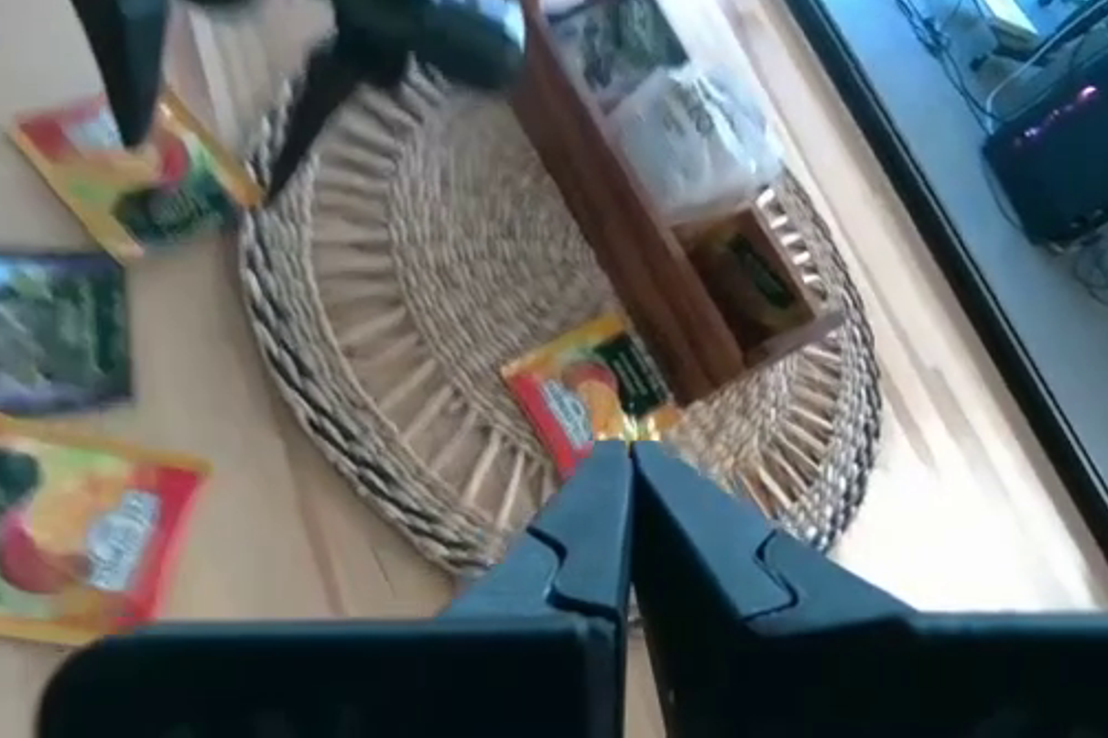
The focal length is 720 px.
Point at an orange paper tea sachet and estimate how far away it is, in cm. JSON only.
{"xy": [36, 534], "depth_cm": 22.6}
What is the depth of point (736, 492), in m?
0.36
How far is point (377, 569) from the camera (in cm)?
27.2
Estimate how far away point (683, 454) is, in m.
0.36
